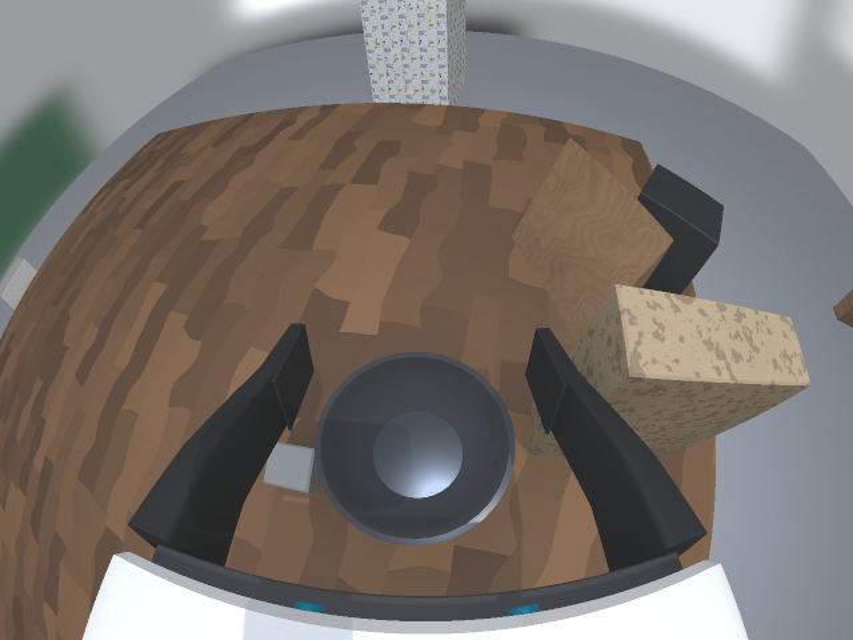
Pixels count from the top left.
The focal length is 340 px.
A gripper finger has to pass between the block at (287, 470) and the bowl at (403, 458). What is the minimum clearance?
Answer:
About 0.014 m.
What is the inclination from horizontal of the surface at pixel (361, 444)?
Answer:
About 42 degrees.
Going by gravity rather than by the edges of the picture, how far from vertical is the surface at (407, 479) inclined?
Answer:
About 90 degrees.
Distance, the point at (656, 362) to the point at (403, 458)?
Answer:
About 0.135 m.
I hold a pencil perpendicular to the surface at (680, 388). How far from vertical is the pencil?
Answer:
About 90 degrees.
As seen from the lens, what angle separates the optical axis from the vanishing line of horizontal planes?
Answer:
About 58 degrees.
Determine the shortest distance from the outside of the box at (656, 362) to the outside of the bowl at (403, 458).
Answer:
About 0.015 m.
